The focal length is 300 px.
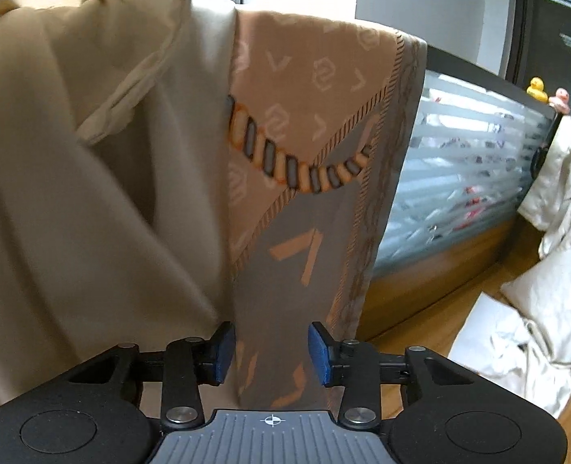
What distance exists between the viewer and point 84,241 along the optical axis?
9.2cm

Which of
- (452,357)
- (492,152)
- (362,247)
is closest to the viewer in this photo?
(362,247)

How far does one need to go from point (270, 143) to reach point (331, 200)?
0.06 meters

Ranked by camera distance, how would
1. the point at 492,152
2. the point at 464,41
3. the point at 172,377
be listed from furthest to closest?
the point at 464,41
the point at 492,152
the point at 172,377

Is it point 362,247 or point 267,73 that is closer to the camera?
point 267,73

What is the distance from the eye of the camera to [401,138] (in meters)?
0.17

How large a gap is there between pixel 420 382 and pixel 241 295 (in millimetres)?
113

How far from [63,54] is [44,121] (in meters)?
0.03

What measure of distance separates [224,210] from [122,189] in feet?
0.17

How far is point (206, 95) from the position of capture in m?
0.11

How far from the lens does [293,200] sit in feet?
0.53

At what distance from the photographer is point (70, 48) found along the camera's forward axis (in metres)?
0.07

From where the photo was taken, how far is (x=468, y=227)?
0.38 metres

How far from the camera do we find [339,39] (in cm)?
12.5

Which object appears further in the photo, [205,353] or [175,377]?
[205,353]

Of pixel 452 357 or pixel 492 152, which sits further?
pixel 452 357

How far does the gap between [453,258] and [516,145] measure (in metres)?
0.20

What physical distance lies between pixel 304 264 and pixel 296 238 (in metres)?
0.02

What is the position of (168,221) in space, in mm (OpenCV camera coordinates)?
(-48, -5, 119)

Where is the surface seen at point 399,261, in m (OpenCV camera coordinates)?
(0.125, 0.031, 0.317)

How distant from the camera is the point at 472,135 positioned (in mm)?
271

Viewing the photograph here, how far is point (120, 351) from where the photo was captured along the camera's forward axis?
0.274ft

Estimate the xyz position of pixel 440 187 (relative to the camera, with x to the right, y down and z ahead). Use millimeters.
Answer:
(170, -51, 301)
